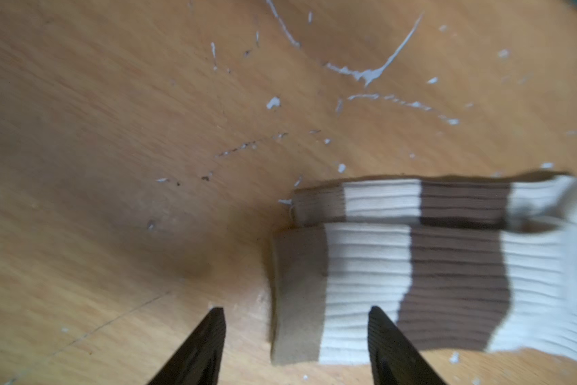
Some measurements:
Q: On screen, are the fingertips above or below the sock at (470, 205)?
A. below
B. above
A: A
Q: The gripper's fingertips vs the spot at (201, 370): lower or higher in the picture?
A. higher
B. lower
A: A
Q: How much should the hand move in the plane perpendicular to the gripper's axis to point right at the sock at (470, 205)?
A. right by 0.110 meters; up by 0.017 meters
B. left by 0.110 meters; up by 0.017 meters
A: A
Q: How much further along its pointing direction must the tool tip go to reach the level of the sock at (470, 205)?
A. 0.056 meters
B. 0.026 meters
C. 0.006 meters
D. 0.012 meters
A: A
